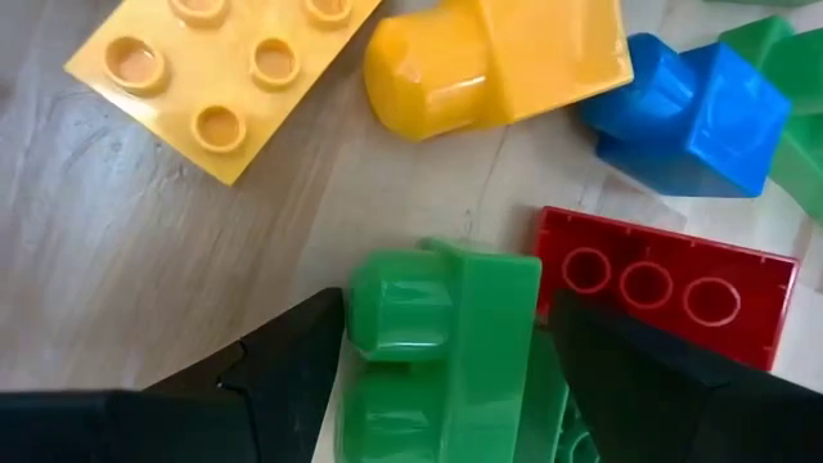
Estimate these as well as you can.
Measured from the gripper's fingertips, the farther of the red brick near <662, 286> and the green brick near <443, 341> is the red brick.
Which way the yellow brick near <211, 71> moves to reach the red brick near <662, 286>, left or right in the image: right.
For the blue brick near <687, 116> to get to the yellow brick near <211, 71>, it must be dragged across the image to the left.
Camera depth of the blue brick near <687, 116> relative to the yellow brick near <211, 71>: farther.
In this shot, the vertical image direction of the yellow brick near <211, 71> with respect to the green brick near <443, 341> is up.
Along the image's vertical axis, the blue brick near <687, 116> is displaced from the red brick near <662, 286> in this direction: up.
